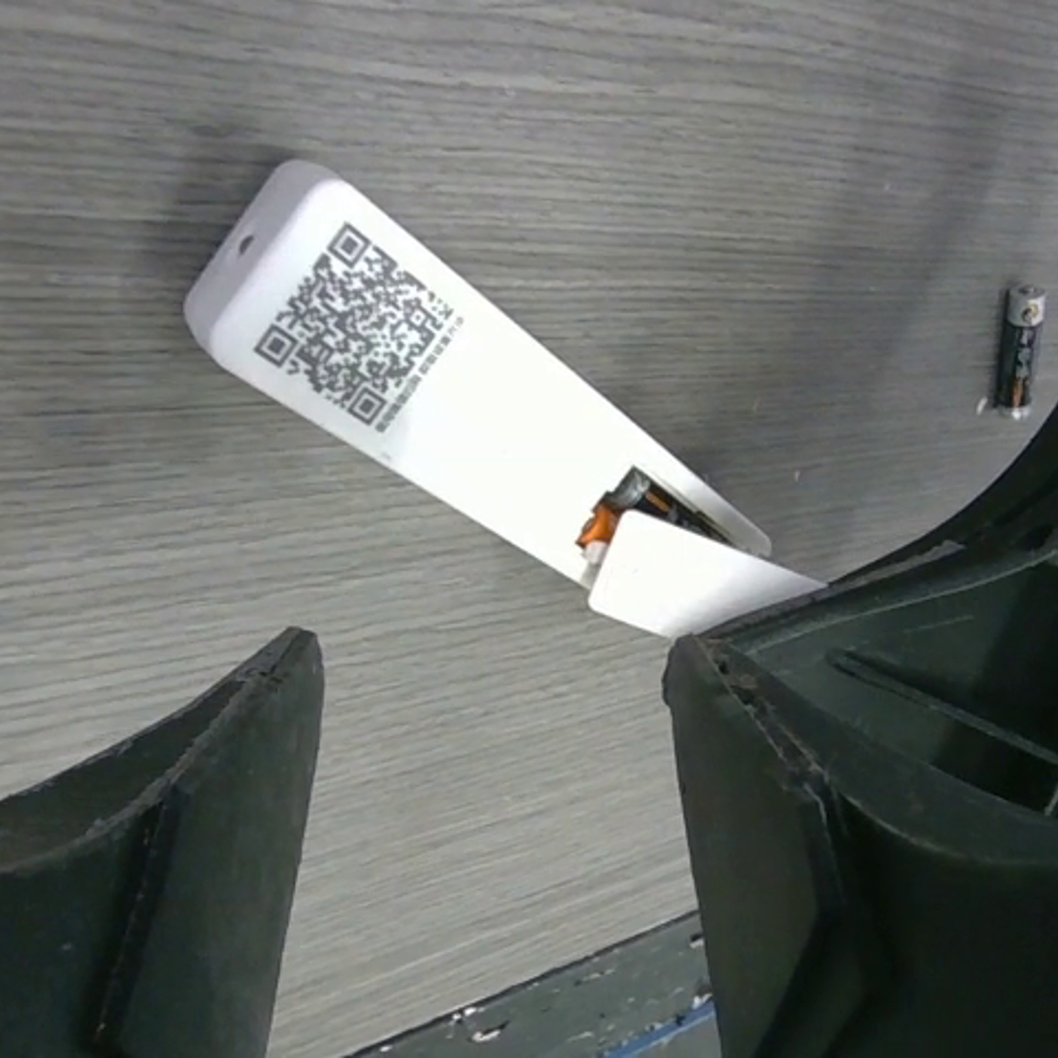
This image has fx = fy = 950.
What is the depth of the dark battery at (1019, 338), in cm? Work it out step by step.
Actual size ≈ 4.1 cm
Edge pixels: (1009, 415), (1027, 286)
Size in the image = √((1027 − 1009)² + (415 − 286)²) = 130 px
Distance = focal length × actual size / size in the image = 950 × 4.1 / 130 = 30.0 cm
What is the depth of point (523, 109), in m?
0.179
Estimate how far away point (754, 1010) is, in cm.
10.0
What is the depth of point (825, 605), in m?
0.202
